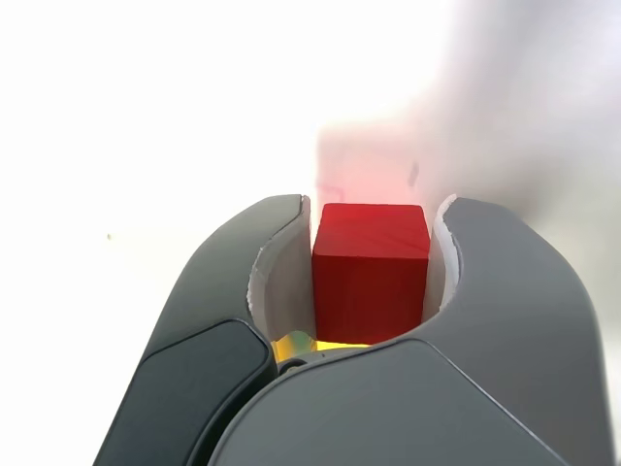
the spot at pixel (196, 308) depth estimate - 77 millimeters.
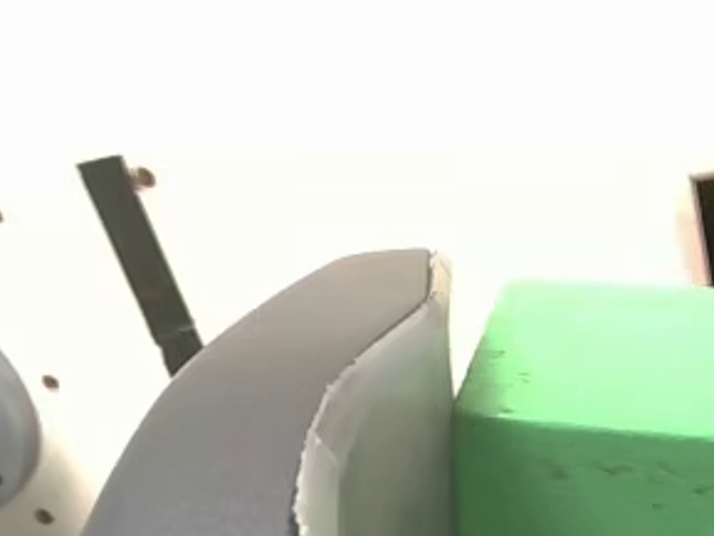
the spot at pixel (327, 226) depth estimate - 305 millimeters.
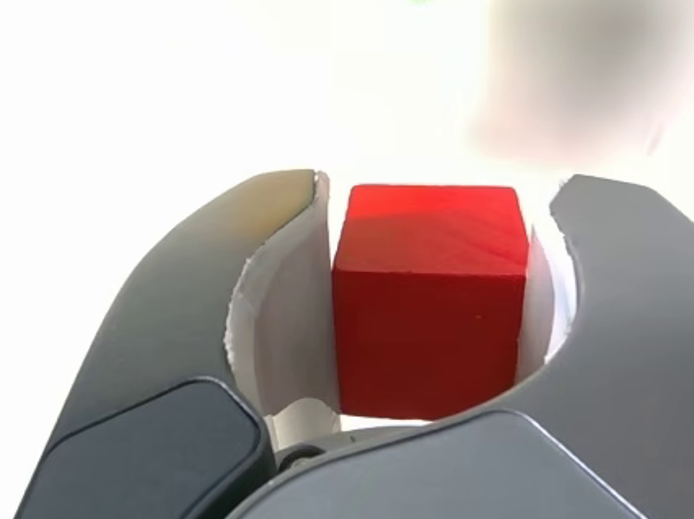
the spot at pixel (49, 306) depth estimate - 337 millimeters.
